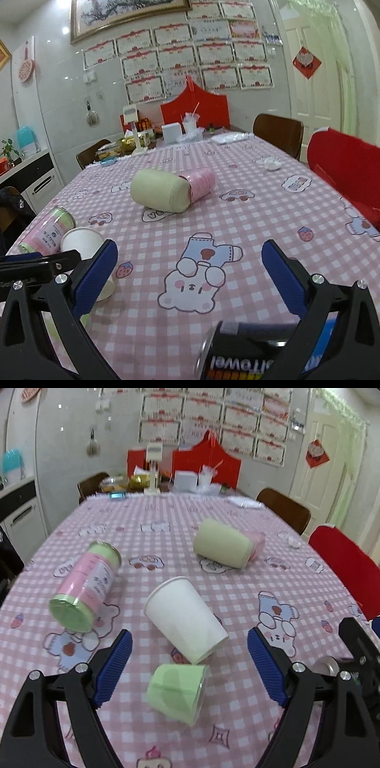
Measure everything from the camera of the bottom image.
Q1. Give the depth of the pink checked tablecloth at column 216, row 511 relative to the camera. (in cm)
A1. 60.9 centimeters

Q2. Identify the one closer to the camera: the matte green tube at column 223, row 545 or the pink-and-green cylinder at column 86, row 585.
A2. the pink-and-green cylinder

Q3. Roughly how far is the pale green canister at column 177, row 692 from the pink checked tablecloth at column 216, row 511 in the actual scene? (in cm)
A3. 59.7 centimeters

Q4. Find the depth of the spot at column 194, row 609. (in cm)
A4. 18.7 centimeters

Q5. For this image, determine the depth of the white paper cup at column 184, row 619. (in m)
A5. 0.183 meters

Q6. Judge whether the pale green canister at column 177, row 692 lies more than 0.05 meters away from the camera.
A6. yes

